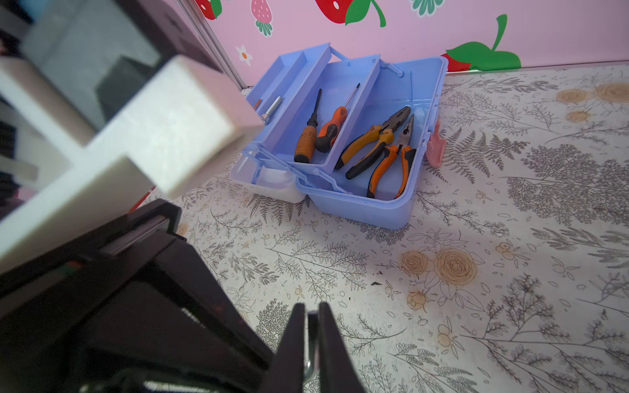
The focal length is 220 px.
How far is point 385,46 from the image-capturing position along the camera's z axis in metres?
0.48

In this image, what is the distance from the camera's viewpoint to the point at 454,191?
0.955 ft

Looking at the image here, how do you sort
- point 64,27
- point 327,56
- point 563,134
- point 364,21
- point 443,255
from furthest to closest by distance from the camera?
point 364,21, point 327,56, point 563,134, point 443,255, point 64,27

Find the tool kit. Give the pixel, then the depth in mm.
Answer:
(357,204), 268 mm

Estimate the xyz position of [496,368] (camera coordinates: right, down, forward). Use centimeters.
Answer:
(16.1, 14.5, 19.1)

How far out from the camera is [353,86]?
381 mm

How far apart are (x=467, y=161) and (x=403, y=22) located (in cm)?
29.6

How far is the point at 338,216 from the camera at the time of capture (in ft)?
1.11

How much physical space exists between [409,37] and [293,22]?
0.930 ft

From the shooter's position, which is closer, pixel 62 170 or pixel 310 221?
pixel 62 170

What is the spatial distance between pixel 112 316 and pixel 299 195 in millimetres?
303

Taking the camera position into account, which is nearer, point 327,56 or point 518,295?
point 518,295

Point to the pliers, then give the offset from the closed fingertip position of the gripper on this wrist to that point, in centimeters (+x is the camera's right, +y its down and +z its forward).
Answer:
[374, 146], offset (11.2, -12.3, 29.0)

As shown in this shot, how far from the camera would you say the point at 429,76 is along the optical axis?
0.36 m

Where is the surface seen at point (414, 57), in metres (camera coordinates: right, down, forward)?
(0.218, -0.263, 0.463)

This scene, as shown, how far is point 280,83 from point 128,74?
0.37 m

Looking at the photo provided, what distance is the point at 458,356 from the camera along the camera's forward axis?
20.4 centimetres

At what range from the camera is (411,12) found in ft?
1.35

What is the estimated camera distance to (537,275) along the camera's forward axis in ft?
0.70
